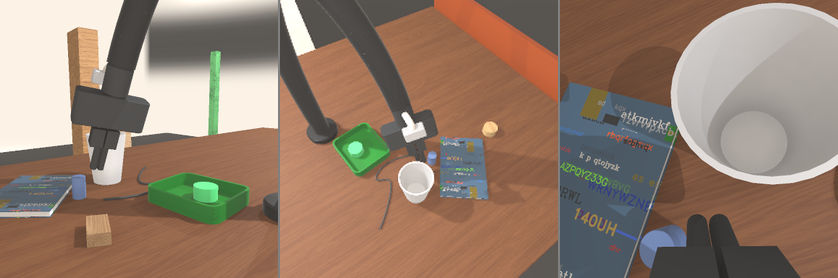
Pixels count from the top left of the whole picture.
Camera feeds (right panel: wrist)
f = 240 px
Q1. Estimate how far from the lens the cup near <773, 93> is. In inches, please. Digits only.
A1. 6.7

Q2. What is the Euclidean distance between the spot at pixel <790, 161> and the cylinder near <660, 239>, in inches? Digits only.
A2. 3.9

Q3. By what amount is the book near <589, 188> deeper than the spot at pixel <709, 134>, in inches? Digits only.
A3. 1.5

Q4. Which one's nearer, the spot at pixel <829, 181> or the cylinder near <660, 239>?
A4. cylinder near <660, 239>

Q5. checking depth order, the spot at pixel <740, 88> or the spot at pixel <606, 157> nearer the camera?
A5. spot at pixel <740, 88>

